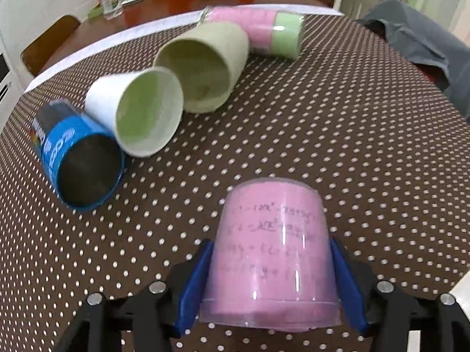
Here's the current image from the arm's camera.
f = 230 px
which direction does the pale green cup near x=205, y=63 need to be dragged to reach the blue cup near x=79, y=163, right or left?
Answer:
Left
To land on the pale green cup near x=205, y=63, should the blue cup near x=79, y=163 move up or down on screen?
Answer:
Up
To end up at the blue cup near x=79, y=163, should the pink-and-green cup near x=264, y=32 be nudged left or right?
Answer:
Left
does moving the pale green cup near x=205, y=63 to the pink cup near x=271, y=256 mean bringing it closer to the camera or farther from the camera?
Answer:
Closer
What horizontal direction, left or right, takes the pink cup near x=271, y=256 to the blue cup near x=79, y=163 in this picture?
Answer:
Left
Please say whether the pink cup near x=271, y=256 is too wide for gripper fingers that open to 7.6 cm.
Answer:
Nope
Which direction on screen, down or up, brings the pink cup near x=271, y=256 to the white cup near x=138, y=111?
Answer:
Up
